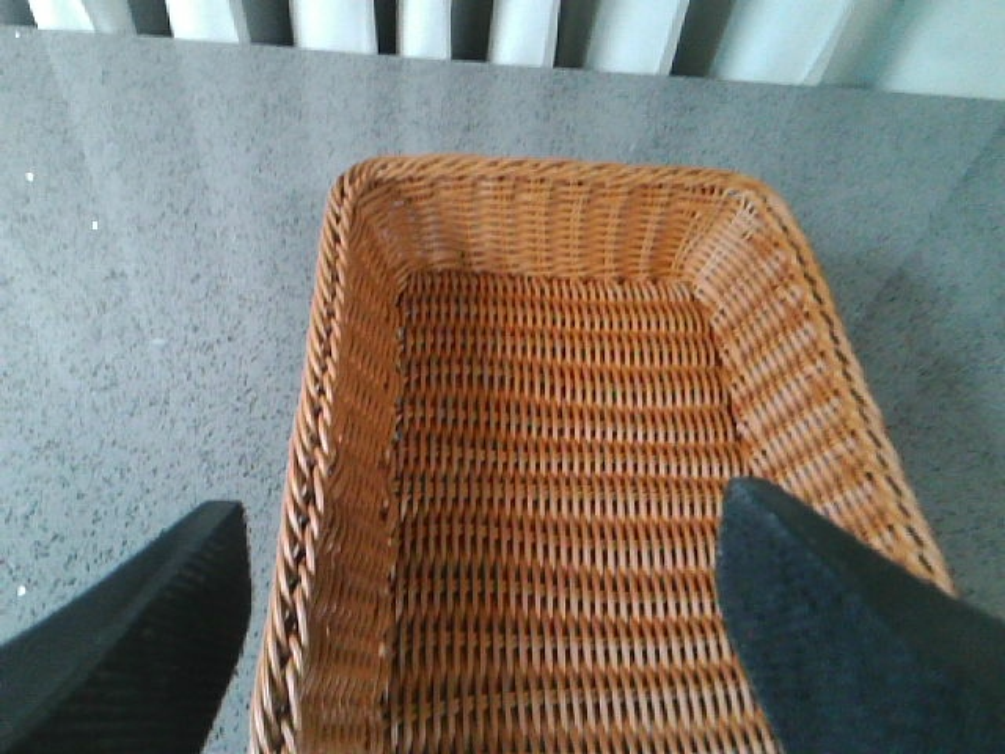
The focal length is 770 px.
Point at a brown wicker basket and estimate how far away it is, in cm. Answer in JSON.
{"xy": [556, 349], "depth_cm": 40.5}
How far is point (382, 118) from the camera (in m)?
0.539
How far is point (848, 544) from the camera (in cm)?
8.6
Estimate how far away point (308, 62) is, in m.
0.572
